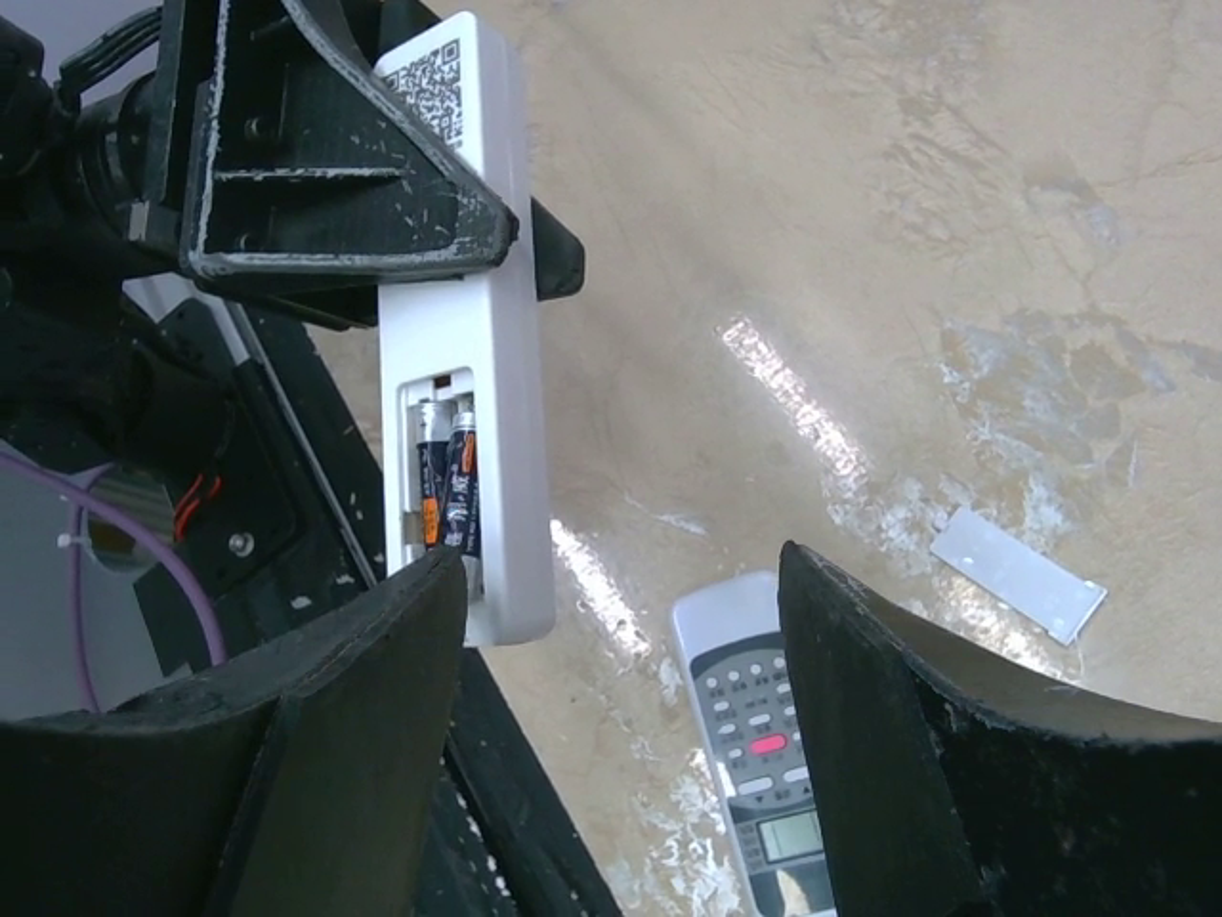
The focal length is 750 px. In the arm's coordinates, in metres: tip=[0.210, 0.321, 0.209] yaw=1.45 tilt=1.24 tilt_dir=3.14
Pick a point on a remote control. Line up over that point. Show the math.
Remote control: pixel (728, 625)
Where the gripper would land: (763, 651)
Error right in the picture ≈ -0.013 m
Error up in the picture ≈ 0.011 m
Picture right, in the arm's axes = (cos(yaw), sin(yaw)) = (cos(1.45), sin(1.45)) = (0.121, 0.993)
Picture up, in the arm's axes = (-sin(yaw), cos(yaw)) = (-0.993, 0.121)
Move = error right * picture right + error up * picture up = -0.013 * (0.121, 0.993) + 0.011 * (-0.993, 0.121) = (-0.012, -0.012) m
Target = tip + move = (0.210, 0.321) + (-0.012, -0.012) = (0.198, 0.309) m
Distance to move = sqrt((-0.012)^2 + (-0.012)^2) = 0.017 m
Lined up before moving (within 0.02 m)? 0.017 < 0.02, so yes
